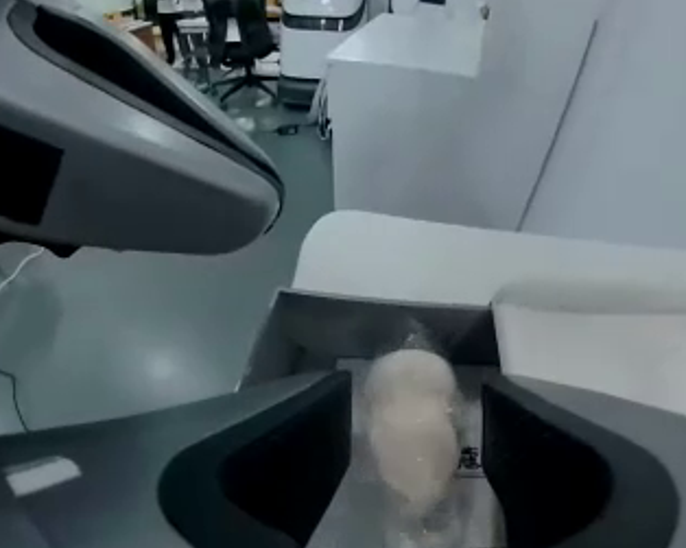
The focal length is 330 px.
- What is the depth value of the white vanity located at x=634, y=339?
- The camera is 0.11 m from the white vanity located at x=634, y=339.
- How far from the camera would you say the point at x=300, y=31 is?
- The point at x=300, y=31 sits about 1.77 m away.
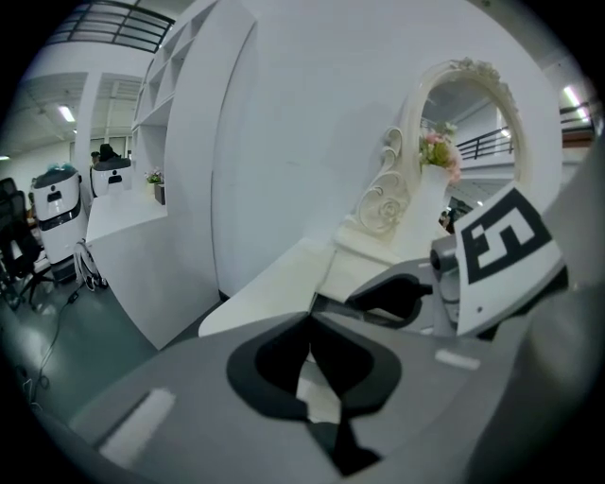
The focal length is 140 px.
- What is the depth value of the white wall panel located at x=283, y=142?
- The camera is 0.46 m from the white wall panel located at x=283, y=142.
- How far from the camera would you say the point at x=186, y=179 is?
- The point at x=186, y=179 sits about 0.50 m away.
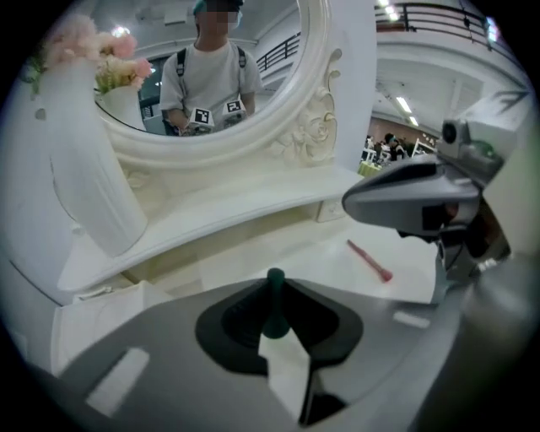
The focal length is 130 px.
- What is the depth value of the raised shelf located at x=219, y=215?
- The camera is 0.17 m from the raised shelf located at x=219, y=215.
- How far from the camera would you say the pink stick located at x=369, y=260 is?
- The pink stick located at x=369, y=260 sits about 0.21 m away.
